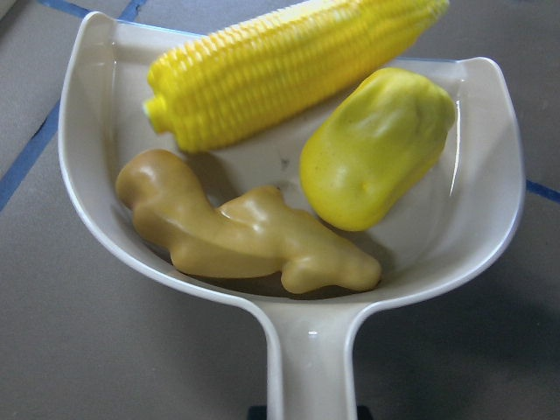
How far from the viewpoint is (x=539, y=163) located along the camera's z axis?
0.316m

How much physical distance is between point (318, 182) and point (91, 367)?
0.458 feet

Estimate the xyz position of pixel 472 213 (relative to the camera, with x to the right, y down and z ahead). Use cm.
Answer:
(10.3, 0.0, 21.9)

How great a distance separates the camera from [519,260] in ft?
0.896

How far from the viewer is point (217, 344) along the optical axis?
209mm

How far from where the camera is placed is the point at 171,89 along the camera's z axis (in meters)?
0.189

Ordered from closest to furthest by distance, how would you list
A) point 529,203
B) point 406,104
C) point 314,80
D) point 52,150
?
point 406,104 < point 314,80 < point 52,150 < point 529,203

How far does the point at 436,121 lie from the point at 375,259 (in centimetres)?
7.9

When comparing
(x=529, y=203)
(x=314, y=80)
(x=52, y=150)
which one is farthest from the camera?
(x=529, y=203)

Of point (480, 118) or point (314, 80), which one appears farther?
point (480, 118)

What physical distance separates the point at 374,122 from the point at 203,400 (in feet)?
0.512

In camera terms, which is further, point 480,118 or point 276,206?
point 480,118

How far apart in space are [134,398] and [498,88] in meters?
0.253

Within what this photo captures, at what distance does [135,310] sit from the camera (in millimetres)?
208

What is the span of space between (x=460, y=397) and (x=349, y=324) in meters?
0.122

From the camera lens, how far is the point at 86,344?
19.7 centimetres

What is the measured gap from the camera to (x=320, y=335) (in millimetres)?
147

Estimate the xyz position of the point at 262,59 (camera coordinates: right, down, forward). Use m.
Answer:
(-0.009, -0.074, 0.196)

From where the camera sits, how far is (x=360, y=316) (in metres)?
0.153

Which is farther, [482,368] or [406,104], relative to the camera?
[482,368]

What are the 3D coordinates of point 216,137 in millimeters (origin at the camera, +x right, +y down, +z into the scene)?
(-32, -37, 202)

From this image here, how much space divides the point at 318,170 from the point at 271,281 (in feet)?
0.200

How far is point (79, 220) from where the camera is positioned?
8.71 inches
